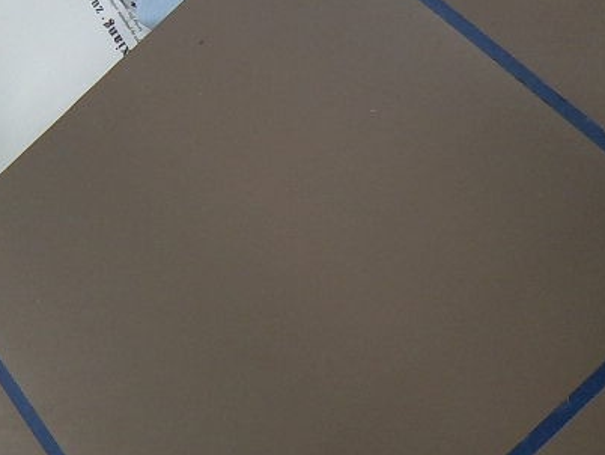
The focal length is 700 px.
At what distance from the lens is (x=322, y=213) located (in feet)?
1.547

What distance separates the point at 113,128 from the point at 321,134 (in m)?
0.159

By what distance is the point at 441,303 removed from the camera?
0.437 m

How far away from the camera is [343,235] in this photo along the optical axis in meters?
0.464

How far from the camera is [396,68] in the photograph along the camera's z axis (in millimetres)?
486

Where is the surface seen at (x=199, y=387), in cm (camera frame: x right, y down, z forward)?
(-6.8, 10.6, 46.0)

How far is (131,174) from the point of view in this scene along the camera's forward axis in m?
0.514

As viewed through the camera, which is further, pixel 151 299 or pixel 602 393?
pixel 151 299

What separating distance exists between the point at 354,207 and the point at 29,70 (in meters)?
0.396

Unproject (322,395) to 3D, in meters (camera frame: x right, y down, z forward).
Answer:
(0.013, 0.106, 0.439)

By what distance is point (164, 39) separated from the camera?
537 millimetres

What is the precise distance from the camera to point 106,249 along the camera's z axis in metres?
0.503

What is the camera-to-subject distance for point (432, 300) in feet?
1.440

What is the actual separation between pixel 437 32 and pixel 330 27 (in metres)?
0.076

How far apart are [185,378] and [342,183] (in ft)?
0.549

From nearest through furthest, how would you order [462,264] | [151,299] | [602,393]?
1. [602,393]
2. [462,264]
3. [151,299]

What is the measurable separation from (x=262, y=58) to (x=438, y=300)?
0.217 metres

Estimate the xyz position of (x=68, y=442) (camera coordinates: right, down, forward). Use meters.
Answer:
(-0.158, 0.145, 0.472)

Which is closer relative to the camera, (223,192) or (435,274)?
(435,274)

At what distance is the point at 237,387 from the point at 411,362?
0.376ft

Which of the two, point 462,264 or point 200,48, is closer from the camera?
point 462,264

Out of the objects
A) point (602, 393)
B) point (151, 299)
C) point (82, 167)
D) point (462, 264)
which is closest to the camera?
point (602, 393)

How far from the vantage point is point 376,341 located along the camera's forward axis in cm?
44.0
